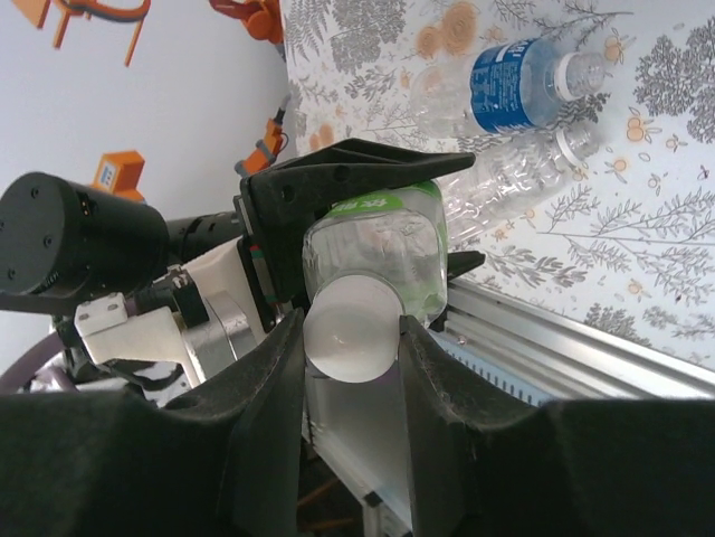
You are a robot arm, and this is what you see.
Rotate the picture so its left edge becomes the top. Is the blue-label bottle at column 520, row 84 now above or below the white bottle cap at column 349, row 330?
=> below
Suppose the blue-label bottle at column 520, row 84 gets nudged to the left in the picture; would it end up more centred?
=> yes
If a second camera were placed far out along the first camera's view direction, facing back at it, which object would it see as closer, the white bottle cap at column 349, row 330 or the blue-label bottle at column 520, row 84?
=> the blue-label bottle
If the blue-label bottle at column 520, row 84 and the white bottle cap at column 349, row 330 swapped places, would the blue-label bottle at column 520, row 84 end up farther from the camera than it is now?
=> no
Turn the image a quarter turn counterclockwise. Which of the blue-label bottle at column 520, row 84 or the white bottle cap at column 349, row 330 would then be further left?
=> the blue-label bottle
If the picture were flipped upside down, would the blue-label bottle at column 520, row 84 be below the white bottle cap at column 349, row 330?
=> yes
